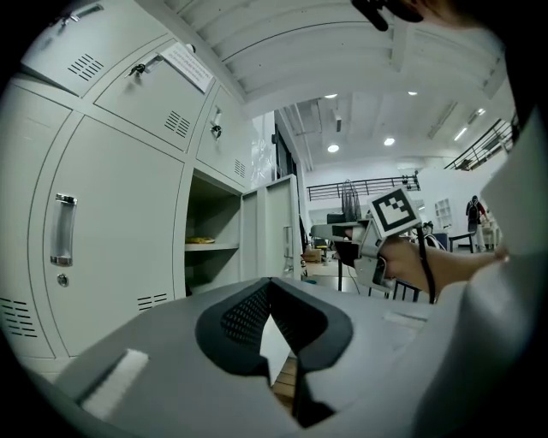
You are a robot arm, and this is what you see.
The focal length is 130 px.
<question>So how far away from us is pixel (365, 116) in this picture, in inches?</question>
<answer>About 124.5 inches.</answer>
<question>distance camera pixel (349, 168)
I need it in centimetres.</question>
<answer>About 528.1 centimetres.</answer>
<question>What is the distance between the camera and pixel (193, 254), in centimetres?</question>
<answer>About 68.0 centimetres.</answer>
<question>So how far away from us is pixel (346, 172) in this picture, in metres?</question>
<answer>About 5.348 metres.</answer>
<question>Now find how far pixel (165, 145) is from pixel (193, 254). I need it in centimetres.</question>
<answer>About 63.0 centimetres.</answer>
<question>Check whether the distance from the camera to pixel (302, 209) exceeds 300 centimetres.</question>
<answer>Yep.</answer>
